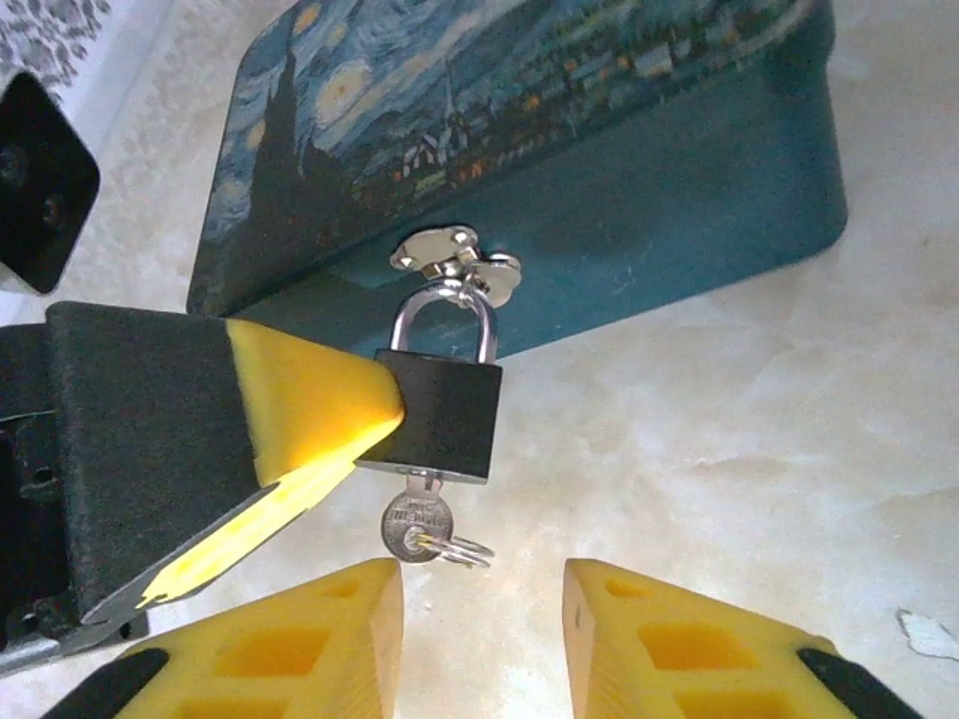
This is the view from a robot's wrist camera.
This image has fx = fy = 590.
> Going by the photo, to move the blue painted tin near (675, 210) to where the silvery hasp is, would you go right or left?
Left.
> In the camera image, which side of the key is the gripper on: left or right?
Right.
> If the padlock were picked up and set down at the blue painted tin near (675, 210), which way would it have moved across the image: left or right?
Right.
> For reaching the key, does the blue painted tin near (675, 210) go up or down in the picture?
Down.
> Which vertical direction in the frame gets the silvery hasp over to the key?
Down.
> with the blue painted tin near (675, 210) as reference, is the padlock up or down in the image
Down.
